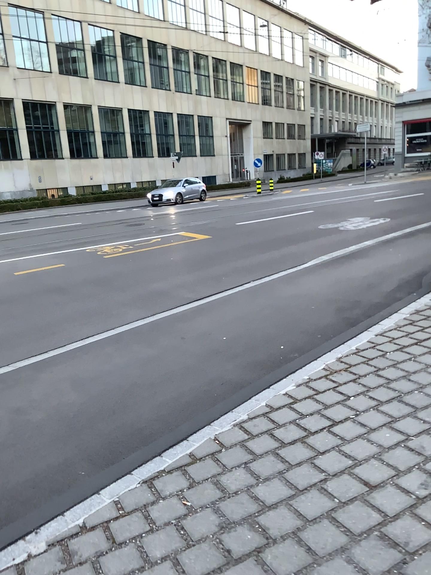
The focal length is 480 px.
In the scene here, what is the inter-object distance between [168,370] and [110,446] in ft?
3.83

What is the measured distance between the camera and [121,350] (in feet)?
15.5

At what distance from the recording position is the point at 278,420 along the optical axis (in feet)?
10.1

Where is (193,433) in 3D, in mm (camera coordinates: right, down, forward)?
(-137, 974, 3047)

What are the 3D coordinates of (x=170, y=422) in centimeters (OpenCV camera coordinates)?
(-30, 95, 321)

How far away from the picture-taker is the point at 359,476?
241 centimetres

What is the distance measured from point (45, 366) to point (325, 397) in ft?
8.87

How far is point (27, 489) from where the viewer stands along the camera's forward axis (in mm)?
2641

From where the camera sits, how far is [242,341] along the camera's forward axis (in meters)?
4.57

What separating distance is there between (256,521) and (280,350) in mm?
2167

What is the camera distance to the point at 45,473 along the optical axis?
2766 millimetres

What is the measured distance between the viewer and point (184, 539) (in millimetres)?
2146

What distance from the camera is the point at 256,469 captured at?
2592 millimetres

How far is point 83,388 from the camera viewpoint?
3.91 meters

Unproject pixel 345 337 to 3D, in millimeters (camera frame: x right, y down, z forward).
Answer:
(1215, 516, 4410)

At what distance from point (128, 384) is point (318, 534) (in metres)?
2.18

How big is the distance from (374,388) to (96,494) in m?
1.95

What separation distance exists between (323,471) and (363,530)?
44 cm
